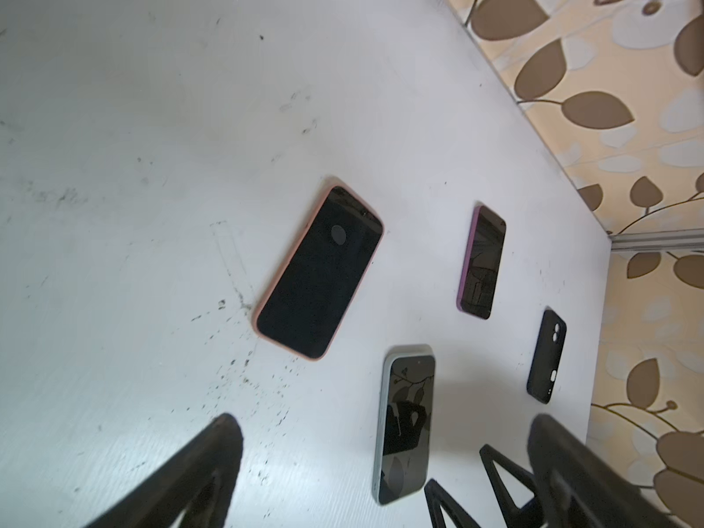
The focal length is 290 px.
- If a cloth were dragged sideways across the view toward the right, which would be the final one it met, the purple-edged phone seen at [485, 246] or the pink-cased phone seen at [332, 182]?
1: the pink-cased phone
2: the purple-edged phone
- 2
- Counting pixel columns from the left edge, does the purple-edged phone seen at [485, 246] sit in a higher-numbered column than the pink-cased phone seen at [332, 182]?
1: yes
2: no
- 1
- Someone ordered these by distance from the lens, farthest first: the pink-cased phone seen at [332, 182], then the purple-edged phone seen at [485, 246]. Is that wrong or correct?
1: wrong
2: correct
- 1
